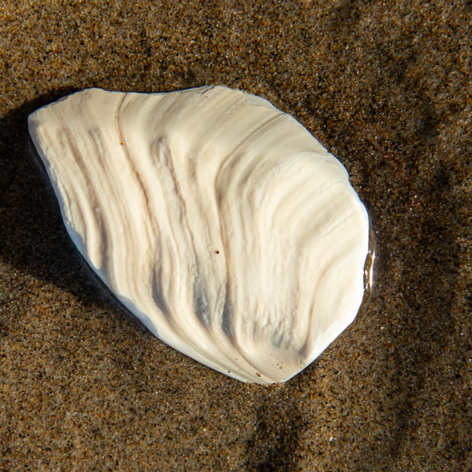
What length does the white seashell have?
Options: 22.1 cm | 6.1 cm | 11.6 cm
6.1 cm
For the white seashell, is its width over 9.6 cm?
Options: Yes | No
No
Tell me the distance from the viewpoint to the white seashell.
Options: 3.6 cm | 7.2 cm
7.2 cm
